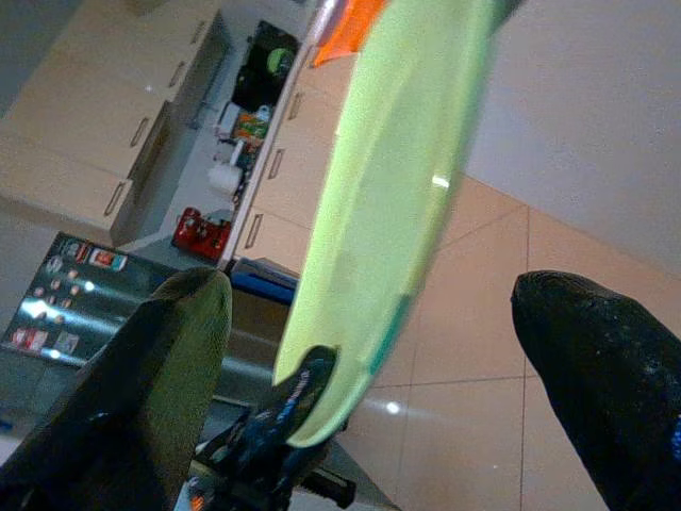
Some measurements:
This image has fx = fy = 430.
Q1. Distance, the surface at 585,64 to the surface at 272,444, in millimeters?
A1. Approximately 466 millimeters

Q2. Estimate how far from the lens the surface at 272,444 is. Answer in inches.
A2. Approximately 7.4 inches

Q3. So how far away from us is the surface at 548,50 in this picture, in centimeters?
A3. Approximately 42.9 centimeters

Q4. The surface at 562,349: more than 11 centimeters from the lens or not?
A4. No

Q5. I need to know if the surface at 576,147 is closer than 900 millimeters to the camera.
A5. Yes

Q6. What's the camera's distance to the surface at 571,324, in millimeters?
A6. Approximately 77 millimeters

